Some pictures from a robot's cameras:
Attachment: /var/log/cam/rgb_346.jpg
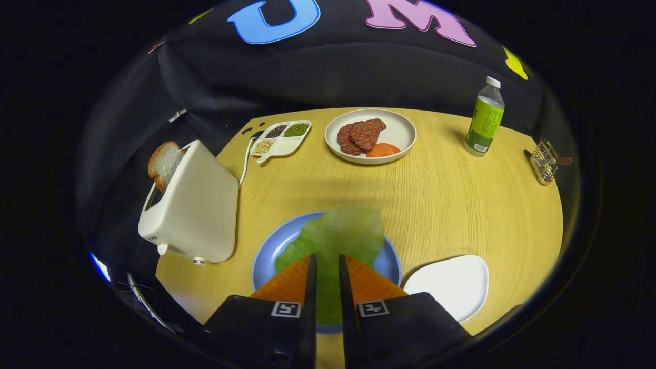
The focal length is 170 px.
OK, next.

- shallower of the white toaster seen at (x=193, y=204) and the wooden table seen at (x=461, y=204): The white toaster
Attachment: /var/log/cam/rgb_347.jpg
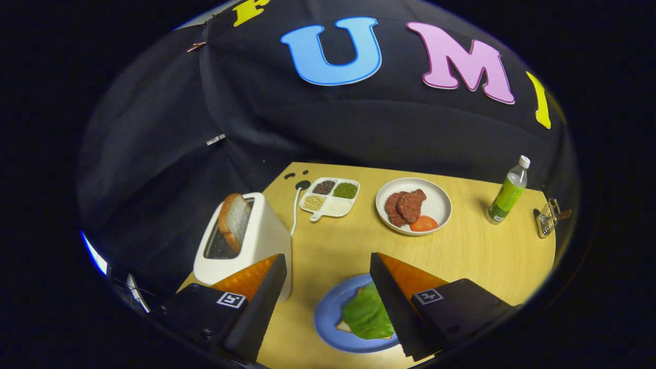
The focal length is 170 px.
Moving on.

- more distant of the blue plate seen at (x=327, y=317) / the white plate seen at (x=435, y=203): The white plate
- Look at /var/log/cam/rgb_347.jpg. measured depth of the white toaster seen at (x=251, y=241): 22.7 centimeters
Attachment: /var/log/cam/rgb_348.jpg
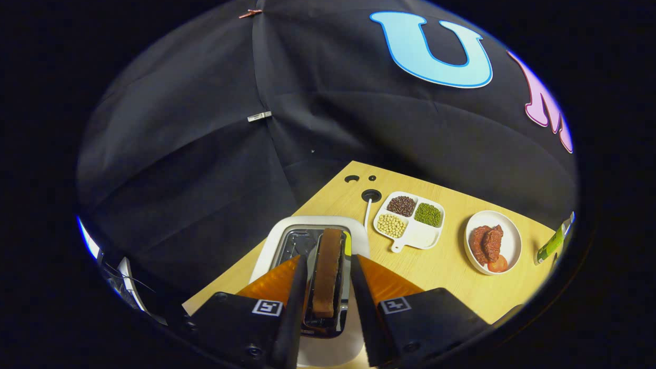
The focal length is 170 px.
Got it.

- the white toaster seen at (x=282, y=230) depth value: 20.0 centimeters
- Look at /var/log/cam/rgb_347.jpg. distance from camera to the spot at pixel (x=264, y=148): 79.3 centimeters
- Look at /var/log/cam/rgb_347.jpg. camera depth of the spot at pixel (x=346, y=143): 62.9 centimeters
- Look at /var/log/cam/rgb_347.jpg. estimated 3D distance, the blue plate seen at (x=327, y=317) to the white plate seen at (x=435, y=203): 40.8 centimeters
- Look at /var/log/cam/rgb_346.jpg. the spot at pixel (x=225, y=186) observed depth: 30.2 centimeters
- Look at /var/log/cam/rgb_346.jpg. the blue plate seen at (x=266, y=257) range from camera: 22.5 centimeters
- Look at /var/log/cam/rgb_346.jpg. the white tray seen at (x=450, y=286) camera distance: 15.0 centimeters
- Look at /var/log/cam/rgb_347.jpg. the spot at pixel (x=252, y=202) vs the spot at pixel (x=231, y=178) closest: The spot at pixel (x=252, y=202)
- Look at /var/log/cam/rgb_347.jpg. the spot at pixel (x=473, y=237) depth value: 28.6 centimeters
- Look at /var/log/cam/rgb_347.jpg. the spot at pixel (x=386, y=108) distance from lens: 47.5 centimeters
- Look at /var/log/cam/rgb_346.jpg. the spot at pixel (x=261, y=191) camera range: 35.6 centimeters
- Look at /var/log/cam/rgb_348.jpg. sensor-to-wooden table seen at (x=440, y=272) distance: 24.6 centimeters
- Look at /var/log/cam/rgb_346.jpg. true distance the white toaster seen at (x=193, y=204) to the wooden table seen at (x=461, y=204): 42.6 centimeters
